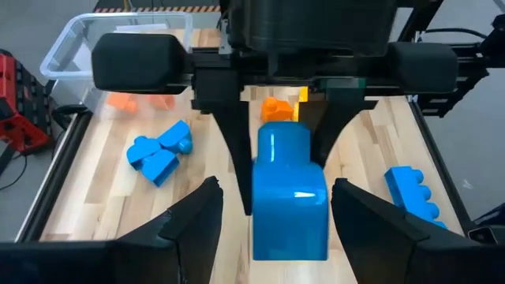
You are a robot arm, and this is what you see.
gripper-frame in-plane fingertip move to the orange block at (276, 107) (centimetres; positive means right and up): (3.3, -5.4)
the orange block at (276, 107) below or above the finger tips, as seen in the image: above
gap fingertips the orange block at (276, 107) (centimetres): 43.1
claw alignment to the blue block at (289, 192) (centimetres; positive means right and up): (0.5, -0.1)
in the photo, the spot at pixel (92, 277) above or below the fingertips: below
